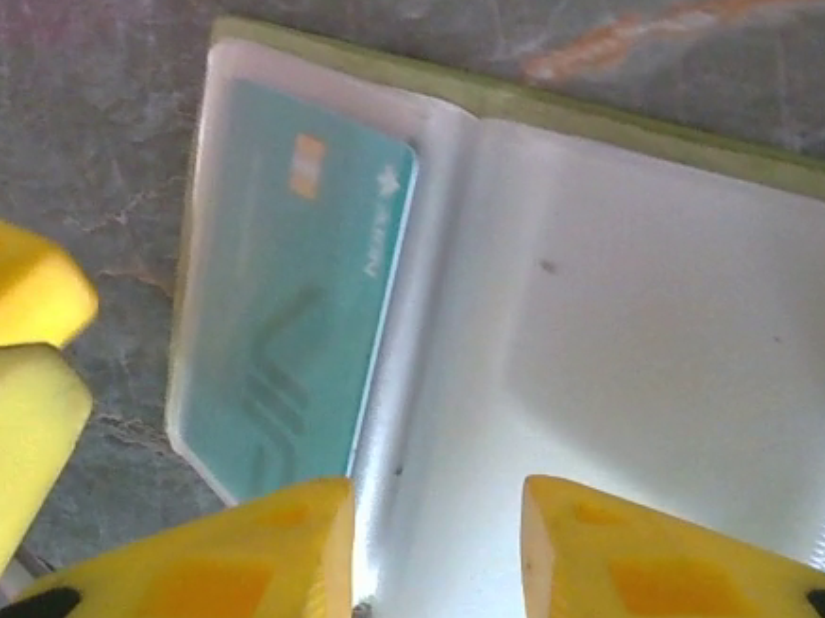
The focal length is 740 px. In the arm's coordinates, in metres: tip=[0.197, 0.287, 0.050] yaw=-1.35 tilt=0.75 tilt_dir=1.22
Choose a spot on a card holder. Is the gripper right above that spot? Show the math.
Card holder: pixel (733, 146)
Where the gripper would land: (546, 450)
Gap right in the picture ≈ 0.024 m
Gap up in the picture ≈ 0.047 m
Picture right, in the arm's axes = (cos(yaw), sin(yaw)) = (cos(-1.35), sin(-1.35)) = (0.219, -0.976)
Picture up, in the arm's axes = (-sin(yaw), cos(yaw)) = (0.976, 0.219)
Move = gap right × picture right + gap up × picture up = 0.024 × (0.219, -0.976) + 0.047 × (0.976, 0.219) = (0.051, -0.013) m
New position = tip + move = (0.197, 0.287) + (0.051, -0.013) = (0.248, 0.274) m
Distance to move = √(0.051² + (-0.013)²) = 0.053 m
Lined up (within 0.02 m)? 0.053 ≥ 0.02, so no
